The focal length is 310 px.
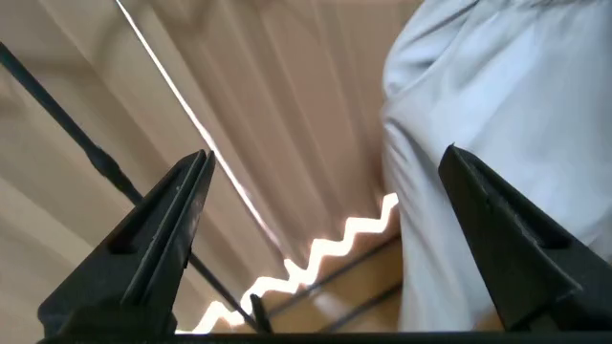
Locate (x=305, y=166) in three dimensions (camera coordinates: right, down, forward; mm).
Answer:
(7, -20, 946)

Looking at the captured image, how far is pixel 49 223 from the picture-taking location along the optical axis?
79.1 centimetres

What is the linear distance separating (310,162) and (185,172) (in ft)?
2.536

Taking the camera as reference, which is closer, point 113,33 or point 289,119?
point 113,33

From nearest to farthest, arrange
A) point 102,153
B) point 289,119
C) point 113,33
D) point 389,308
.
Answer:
point 102,153
point 113,33
point 289,119
point 389,308

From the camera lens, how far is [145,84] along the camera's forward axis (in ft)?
2.304

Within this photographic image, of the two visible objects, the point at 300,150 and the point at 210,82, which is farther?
the point at 300,150

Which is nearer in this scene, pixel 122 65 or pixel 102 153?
pixel 102 153

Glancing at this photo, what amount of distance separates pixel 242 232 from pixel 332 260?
0.393 meters

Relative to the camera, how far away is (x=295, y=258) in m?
1.154

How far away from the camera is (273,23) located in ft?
2.348

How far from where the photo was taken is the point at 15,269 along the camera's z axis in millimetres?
828

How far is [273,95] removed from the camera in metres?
0.803

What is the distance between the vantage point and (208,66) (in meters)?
0.710

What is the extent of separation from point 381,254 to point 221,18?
0.960 metres

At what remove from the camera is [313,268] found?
1196 millimetres

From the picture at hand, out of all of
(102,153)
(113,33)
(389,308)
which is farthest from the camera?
(389,308)

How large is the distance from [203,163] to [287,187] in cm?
76.2

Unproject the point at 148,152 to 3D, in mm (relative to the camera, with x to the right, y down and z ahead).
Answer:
(-384, -52, 771)

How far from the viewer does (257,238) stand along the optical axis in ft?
3.436

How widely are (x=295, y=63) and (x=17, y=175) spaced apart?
702mm

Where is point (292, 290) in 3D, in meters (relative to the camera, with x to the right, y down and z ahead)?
(-0.043, 0.453, 1.204)

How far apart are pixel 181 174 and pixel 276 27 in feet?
2.114
